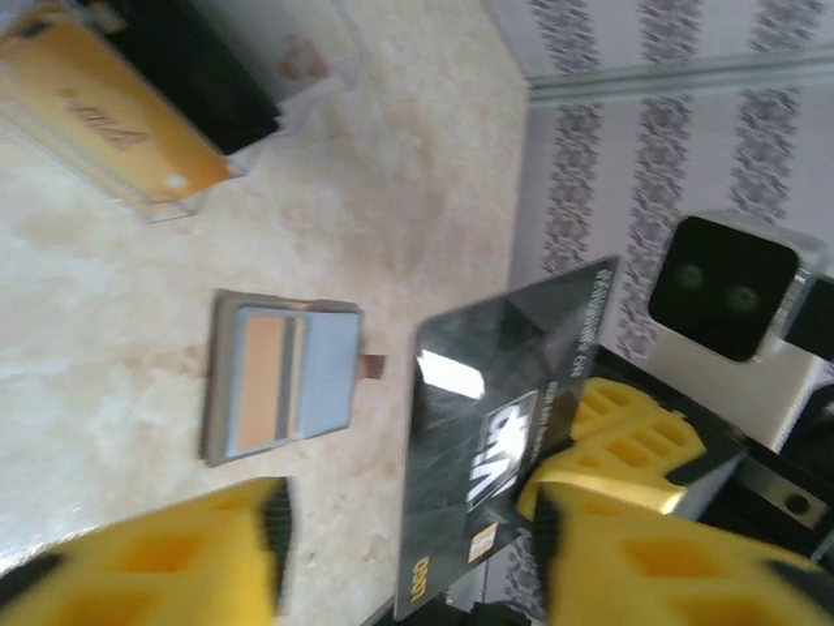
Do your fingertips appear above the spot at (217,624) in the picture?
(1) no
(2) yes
(2) yes
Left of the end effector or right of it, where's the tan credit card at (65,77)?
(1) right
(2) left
(2) left
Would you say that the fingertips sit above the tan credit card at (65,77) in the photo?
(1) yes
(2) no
(2) no
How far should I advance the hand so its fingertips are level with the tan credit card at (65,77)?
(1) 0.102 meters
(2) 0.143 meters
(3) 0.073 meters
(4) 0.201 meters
(2) 0.143 meters
